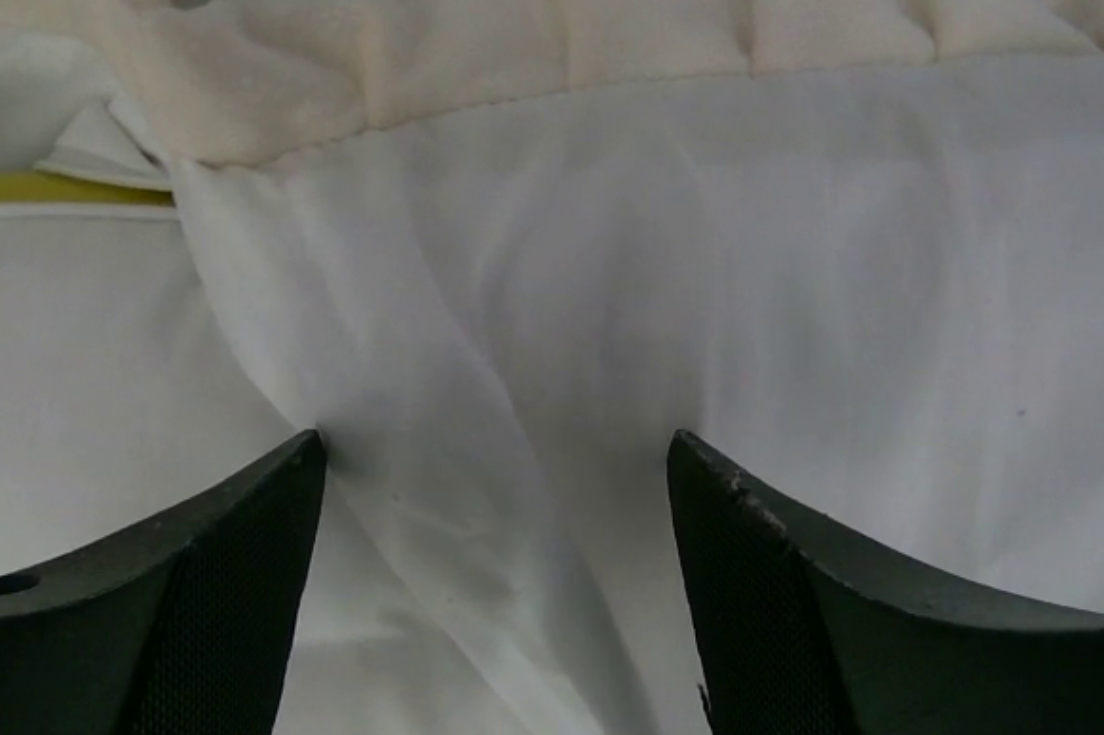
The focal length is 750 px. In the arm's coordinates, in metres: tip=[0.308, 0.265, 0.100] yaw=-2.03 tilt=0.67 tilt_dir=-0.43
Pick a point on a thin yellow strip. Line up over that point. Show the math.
Thin yellow strip: at (16, 187)
Spot straight below the gripper: (494, 447)
Error right in the picture ≈ -0.099 m
Error up in the picture ≈ 0.049 m
Picture right, in the arm's axes = (cos(yaw), sin(yaw)) = (cos(-2.03), sin(-2.03)) = (-0.443, -0.896)
Picture up, in the arm's axes = (-sin(yaw), cos(yaw)) = (0.896, -0.443)
Move = error right · picture right + error up · picture up = -0.099 · (-0.443, -0.896) + 0.049 · (0.896, -0.443) = (0.088, 0.067) m
Target = tip + move = (0.308, 0.265) + (0.088, 0.067) = (0.396, 0.332) m
Length of the move = √(0.088² + 0.067²) = 0.111 m
Lined up before the move (within 0.02 m)? 0.111 ≥ 0.02, so no
